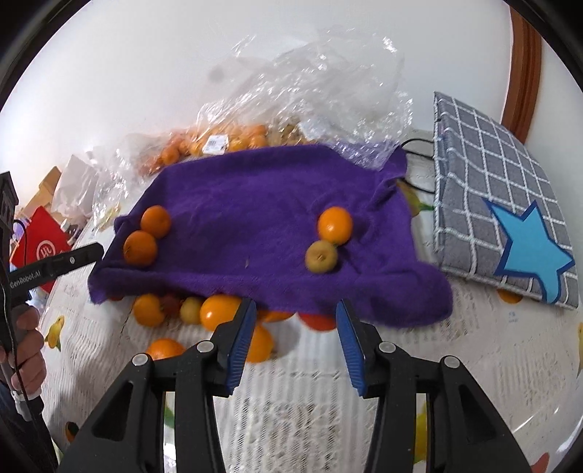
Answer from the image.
Hey, which is nearer the camera, point column 192, row 121 or point column 171, row 220?
Answer:
point column 171, row 220
What's the camera's distance to point column 327, row 337 (millimetres)?
Answer:
163
Along the viewing direction, how far away is point column 327, row 189 (millimetres)?
Answer:
261
What depth would a depth sensor at the camera report for point column 439, row 79 (millimetres)?
Answer:
284
Which is nearer in depth, point column 230, row 350 or point column 344, row 212?
Answer:
point column 230, row 350
